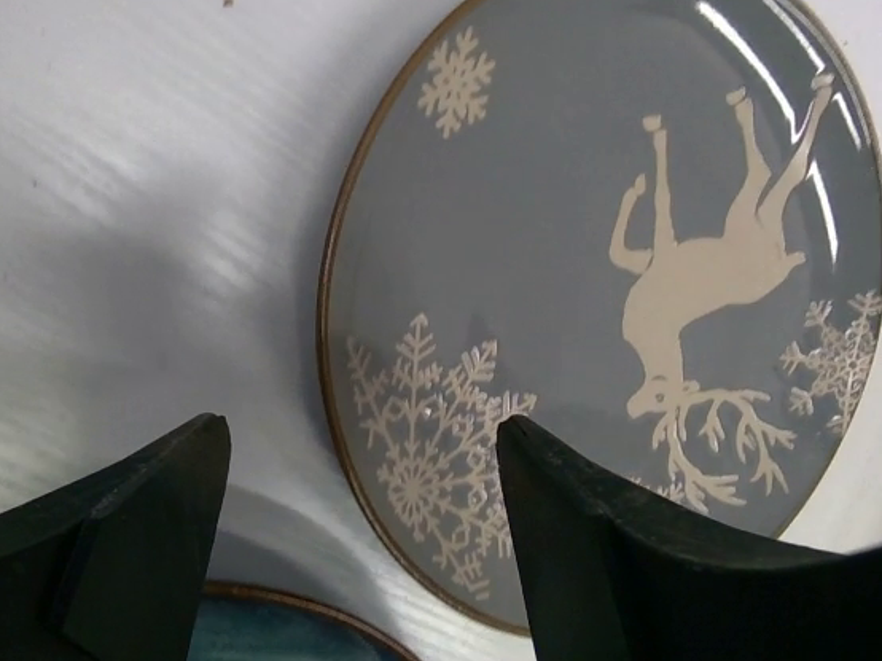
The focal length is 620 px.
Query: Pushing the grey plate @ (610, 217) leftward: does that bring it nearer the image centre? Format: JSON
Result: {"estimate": "yes"}
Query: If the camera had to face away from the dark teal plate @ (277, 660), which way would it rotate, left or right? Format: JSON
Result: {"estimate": "right"}
